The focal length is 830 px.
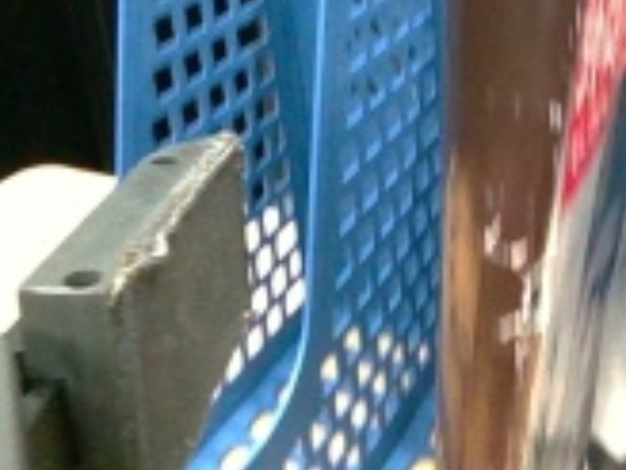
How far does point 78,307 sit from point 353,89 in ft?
0.77

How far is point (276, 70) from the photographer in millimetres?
400

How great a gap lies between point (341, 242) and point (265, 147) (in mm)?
119

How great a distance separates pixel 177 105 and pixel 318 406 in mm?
133

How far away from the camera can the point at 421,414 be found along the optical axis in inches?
15.77

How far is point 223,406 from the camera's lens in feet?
1.33

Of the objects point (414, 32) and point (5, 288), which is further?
point (5, 288)

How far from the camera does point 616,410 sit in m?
0.32

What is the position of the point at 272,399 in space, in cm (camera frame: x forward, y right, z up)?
(42.5, -1.7, -8.0)

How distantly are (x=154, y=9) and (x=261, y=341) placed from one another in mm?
181

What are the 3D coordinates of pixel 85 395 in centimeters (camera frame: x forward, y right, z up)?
(7.5, -1.9, -1.3)

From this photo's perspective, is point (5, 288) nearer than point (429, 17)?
No

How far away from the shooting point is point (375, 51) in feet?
1.00

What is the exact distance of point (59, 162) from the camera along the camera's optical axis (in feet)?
5.34

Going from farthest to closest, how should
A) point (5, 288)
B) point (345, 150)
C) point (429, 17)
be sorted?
point (5, 288)
point (429, 17)
point (345, 150)

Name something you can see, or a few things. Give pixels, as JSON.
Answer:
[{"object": "magazine", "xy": [551, 208]}]

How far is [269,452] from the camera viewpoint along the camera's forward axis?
290 millimetres

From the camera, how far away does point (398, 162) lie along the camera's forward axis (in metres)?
0.34
